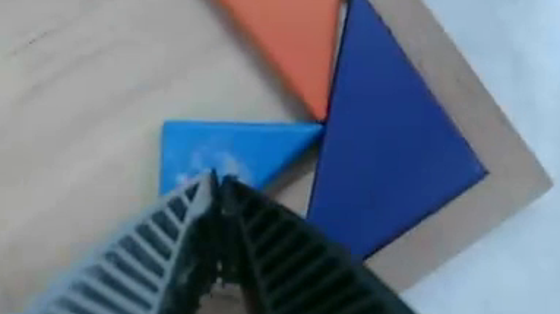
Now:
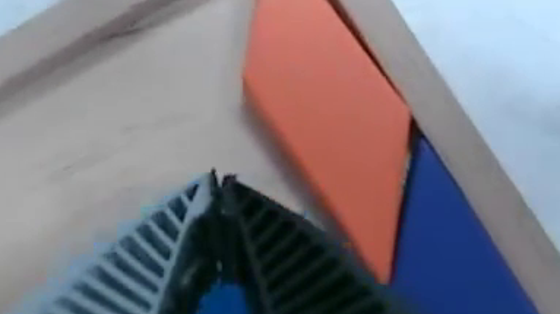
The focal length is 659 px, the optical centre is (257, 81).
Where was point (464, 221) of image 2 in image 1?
[394, 59]
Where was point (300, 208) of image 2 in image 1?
[250, 62]
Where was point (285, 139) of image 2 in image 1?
out of view
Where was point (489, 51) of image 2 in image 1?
out of view
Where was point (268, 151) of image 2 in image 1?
[218, 13]
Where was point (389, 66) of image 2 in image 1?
out of view
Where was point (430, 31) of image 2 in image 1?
out of view
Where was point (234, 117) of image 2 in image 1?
out of view
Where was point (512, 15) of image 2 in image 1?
out of view
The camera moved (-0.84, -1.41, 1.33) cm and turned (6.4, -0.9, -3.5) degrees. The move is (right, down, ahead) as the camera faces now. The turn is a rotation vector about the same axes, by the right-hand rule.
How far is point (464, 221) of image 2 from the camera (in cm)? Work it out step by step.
In image 1: (394, 59)
Lens distortion: small
Without the rotation = (394, 59) rotated by (-6.4, 0.9, 3.5) degrees = (404, 142)
Disparity in y = 142 - 221 = -79 px
Pixels from centre = 142 - 81 = 61 px
Depth = (focal length * move down - pixels from centre * move ahead) / disparity = (659 * (-1.41) - 61 * 1.33) / (-79) = (-929.19 - 81.13) / (-79) = -1010.32 / (-79) = 12.8 cm
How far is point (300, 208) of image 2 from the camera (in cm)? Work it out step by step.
In image 1: (250, 62)
Lens distortion: small
Without the rotation = (250, 62) rotated by (-6.4, 0.9, 3.5) degrees = (259, 136)
Disparity in y = 136 - 208 = -72 px
Pixels from centre = 136 - 81 = 55 px
Depth = (focal length * move down - pixels from centre * move ahead) / disparity = (659 * (-1.41) - 55 * 1.33) / (-72) = (-929.19 - 73.15) / (-72) = -1002.34 / (-72) = 13.9 cm
